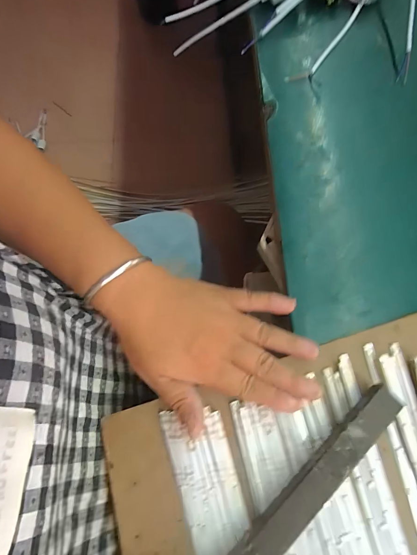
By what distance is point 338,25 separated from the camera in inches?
13.23

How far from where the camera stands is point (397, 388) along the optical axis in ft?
0.756

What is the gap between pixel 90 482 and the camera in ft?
0.755

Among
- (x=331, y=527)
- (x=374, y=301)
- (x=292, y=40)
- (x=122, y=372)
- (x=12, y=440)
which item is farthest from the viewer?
(x=292, y=40)

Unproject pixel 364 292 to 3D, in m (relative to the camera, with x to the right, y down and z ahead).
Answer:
(0.137, 0.013, 0.262)

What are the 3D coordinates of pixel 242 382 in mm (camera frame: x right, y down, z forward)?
(26, 76, 227)

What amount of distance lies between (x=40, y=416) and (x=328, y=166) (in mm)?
302

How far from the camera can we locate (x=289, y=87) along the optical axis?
31.9 centimetres

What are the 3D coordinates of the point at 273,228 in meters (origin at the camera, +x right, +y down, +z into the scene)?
(0.068, -0.051, 0.308)

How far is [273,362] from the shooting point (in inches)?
9.11

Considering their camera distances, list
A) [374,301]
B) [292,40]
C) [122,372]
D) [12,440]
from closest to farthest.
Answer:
1. [12,440]
2. [374,301]
3. [122,372]
4. [292,40]

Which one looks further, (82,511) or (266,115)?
(266,115)

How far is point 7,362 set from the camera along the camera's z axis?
0.517 feet

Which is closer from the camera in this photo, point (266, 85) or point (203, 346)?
point (203, 346)

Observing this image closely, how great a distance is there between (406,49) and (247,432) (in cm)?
41.3

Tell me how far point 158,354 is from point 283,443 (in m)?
0.114

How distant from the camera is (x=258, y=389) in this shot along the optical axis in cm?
23.0

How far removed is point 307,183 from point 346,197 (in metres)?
0.041

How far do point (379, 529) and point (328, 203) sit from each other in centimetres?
25.5

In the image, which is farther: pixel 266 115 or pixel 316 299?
pixel 266 115

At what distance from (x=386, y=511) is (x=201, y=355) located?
169mm

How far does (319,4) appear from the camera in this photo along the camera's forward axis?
33.9 centimetres

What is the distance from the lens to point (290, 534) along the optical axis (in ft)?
0.663
